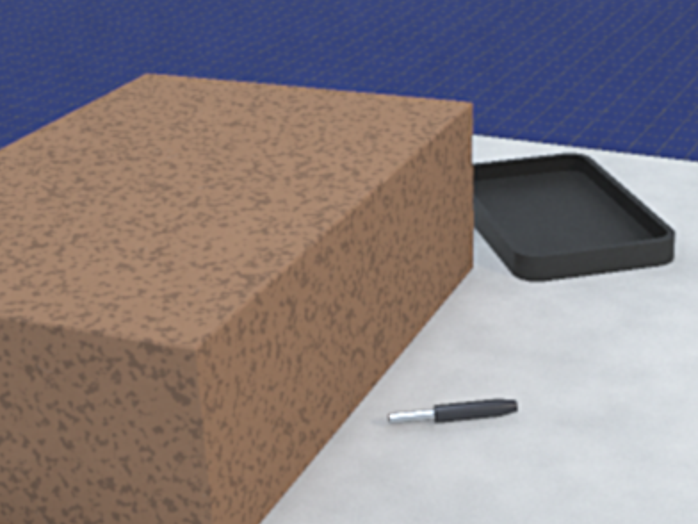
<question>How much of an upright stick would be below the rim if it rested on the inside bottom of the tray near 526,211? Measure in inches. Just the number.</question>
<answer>0.4</answer>
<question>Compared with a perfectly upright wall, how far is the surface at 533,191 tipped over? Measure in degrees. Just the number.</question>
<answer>90</answer>
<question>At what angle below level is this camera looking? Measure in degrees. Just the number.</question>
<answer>24</answer>
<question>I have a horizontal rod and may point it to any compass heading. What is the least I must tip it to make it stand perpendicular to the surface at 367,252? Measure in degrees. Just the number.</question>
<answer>0</answer>
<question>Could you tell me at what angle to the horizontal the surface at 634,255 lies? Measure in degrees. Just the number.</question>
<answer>89</answer>
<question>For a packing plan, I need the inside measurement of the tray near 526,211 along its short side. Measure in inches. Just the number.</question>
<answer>2.9</answer>
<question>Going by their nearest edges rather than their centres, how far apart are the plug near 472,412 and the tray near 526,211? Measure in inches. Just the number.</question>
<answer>4.7</answer>
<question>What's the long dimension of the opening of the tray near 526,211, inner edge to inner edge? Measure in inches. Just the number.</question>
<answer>4.9</answer>
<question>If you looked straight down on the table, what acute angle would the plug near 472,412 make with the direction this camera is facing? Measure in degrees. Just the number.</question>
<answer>84</answer>
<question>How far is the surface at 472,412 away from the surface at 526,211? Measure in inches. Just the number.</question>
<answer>8.3</answer>
